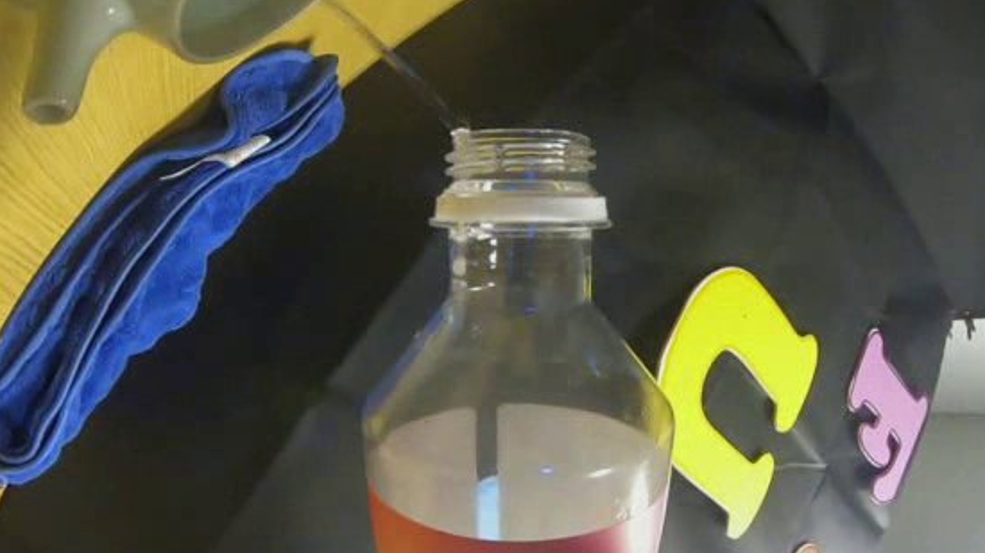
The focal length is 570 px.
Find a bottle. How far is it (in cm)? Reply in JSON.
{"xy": [514, 430], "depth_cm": 8.7}
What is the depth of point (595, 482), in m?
0.086
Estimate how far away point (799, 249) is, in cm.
70.6
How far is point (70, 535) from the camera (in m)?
0.342
